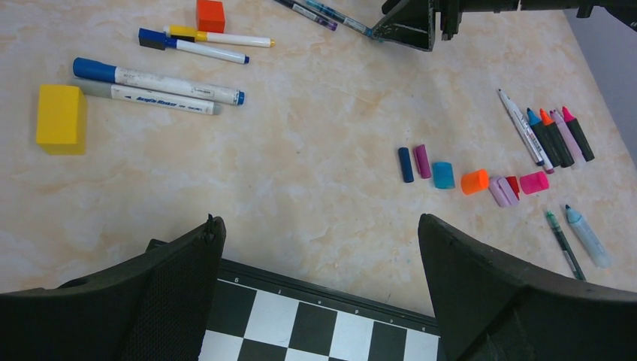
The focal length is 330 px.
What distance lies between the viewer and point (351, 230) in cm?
34.2

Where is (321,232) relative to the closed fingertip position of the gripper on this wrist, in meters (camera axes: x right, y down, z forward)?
(-0.003, 0.033, 0.179)

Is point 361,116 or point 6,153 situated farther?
point 361,116

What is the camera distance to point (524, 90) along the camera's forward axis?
0.53 metres

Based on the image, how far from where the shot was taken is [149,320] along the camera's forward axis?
0.08 m

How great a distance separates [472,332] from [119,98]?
0.32 meters

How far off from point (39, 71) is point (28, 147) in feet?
0.23

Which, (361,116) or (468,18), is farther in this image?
(468,18)

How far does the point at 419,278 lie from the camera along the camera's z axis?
0.36 metres

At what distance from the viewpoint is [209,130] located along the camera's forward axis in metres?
0.31

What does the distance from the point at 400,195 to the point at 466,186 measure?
3.89 inches

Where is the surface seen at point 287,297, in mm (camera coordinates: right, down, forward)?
(-29, 94, 261)

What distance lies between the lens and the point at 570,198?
49.7cm

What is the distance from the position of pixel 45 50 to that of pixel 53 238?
6.49 inches

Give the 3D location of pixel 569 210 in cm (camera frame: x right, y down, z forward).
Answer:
(36.3, 4.5, 47.3)

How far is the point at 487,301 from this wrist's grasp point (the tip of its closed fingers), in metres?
0.08

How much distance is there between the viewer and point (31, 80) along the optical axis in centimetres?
26.9

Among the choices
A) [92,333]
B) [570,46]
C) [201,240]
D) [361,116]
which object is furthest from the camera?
[570,46]

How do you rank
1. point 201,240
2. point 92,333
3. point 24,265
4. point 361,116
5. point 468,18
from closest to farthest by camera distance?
point 92,333, point 201,240, point 24,265, point 361,116, point 468,18

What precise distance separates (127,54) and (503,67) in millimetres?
535

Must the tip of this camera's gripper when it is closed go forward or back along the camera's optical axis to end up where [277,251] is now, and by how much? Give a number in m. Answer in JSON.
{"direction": "forward", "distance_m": 0.158}

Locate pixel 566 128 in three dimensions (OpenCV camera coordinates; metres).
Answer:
(0.396, -0.085, 0.523)

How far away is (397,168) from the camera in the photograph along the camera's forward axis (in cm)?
38.8

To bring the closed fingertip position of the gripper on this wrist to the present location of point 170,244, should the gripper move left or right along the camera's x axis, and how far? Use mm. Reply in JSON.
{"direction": "left", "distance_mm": 51}

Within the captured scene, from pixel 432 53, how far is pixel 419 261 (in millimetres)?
299

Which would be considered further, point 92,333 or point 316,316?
point 316,316

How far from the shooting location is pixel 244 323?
0.24 metres
